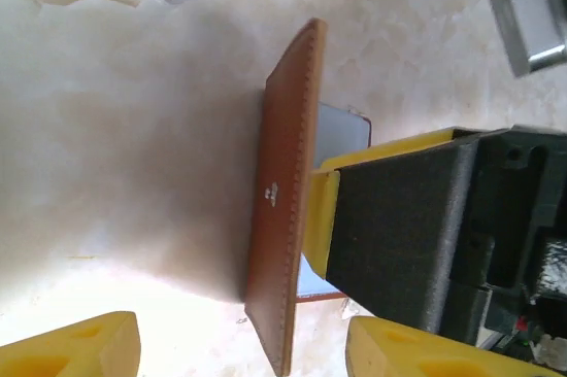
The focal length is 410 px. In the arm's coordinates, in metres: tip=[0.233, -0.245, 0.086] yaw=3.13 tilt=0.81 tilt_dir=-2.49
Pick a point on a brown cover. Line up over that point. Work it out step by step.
Brown cover: pixel (287, 135)
Where the gripper would land: (116, 277)
Offset right in the image: about 0.043 m
Offset up in the image: about 0.053 m
Image right, in the arm's axes = (cos(yaw), sin(yaw)) = (cos(3.13), sin(3.13)) = (-1.000, 0.012)
Image up, in the arm's axes = (-sin(yaw), cos(yaw)) = (-0.012, -1.000)
Move = offset right * image right + offset up * image up = 0.043 * (-1.000, 0.012) + 0.053 * (-0.012, -1.000) = (-0.044, -0.052) m
New position = tip + move = (0.233, -0.245) + (-0.044, -0.052) = (0.189, -0.297) m
Distance to move = sqrt((-0.044)^2 + (-0.052)^2) = 0.068 m
Lined up before moving (within 0.02 m)? 0.068 >= 0.02, so no
